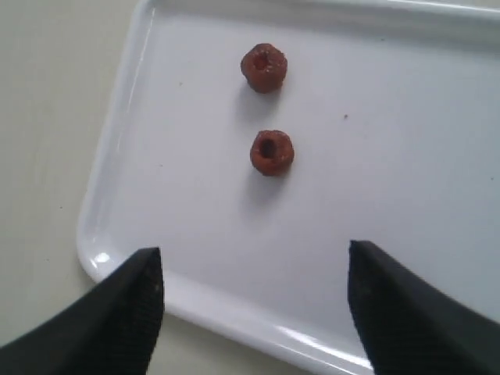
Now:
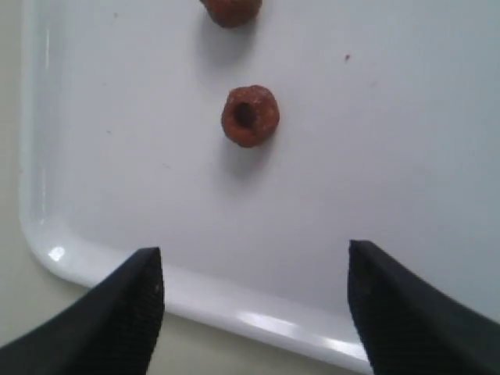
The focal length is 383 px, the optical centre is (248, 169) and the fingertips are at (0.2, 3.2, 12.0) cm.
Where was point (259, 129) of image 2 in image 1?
[278, 158]
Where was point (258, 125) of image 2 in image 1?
[277, 155]
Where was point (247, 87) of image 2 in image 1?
[271, 130]
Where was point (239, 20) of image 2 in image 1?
[269, 87]
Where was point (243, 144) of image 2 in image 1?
[265, 172]
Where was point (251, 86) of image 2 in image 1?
[274, 130]
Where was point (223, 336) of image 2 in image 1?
[232, 351]
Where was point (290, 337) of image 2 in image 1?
[295, 351]
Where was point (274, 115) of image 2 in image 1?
[290, 150]
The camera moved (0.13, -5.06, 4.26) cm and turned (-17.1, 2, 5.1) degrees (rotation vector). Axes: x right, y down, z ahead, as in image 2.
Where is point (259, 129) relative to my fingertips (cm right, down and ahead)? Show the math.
Match in image 1: (278, 158)
Lens distortion: small
With the camera's turn undone = (278, 158) rotated by (17.1, -2, -5.1) degrees = (259, 37)
Disparity in y = 37 − 129 = -92 px
Pixels from centre = 37 − 169 = -132 px
Depth = (focal length × move down − pixels from centre × move ahead) / disparity = (383 × (-5.06) − (-132) × 4.26) / (-92) = (-1937.98 − (-562.32)) / (-92) = -1375.66 / (-92) = 15.0 cm
Right of the camera = (x − centre x) × depth / focal length = (259 − 248) × 15.0 / 383 = 0.4 cm
Down from the camera = (y − centre y) × depth / focal length = (129 − 169) × 15.0 / 383 = -1.6 cm
Offset = (right, down, depth) − fingertips = (0.4, -1.6, 15.0) − (0.2, 3.2, 12.0) = (0.2, -4.8, 3.0) cm
Would the fingertips close on that exact spot? no
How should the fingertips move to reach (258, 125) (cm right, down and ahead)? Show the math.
Match in image 1: (277, 155)
Lens distortion: small
With the camera's turn undone = (277, 155) rotated by (17.1, -2, -5.1) degrees = (258, 34)
Disparity in y = 34 − 125 = -91 px
Pixels from centre = 34 − 169 = -135 px
Depth = (focal length × move down − pixels from centre × move ahead) / disparity = (383 × (-5.06) − (-135) × 4.26) / (-91) = (-1937.98 − (-575.1)) / (-91) = -1362.88 / (-91) = 15.0 cm
Right of the camera = (x − centre x) × depth / focal length = (258 − 248) × 15.0 / 383 = 0.4 cm
Down from the camera = (y − centre y) × depth / focal length = (125 − 169) × 15.0 / 383 = -1.7 cm
Offset = (right, down, depth) − fingertips = (0.4, -1.7, 15.0) − (0.2, 3.2, 12.0) = (0.2, -4.9, 3.0) cm
Would the fingertips close on that exact spot? no
